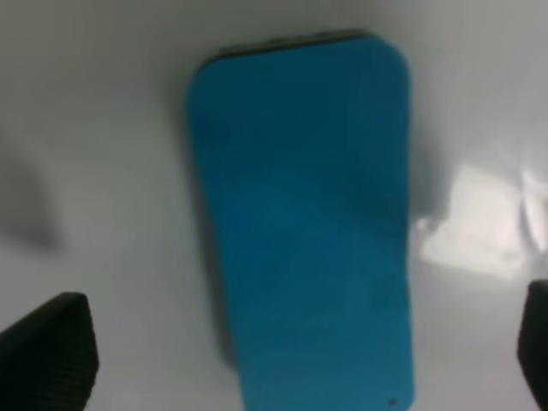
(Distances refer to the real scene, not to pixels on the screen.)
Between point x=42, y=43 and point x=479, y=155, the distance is 0.12 m.
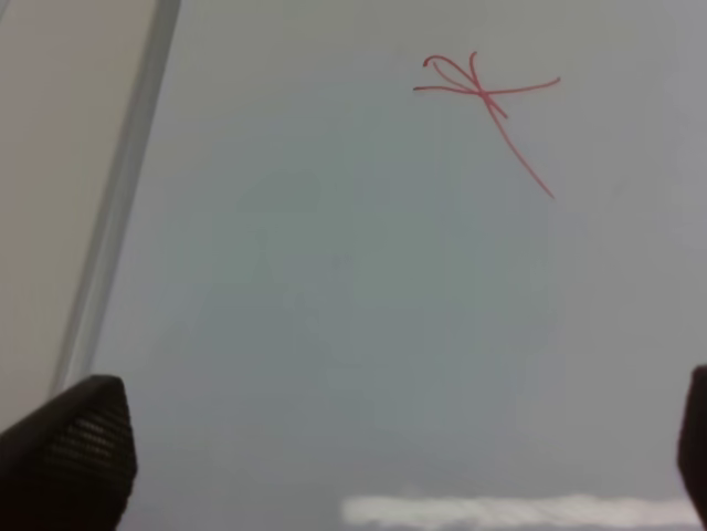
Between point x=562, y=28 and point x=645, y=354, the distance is 0.24 m.
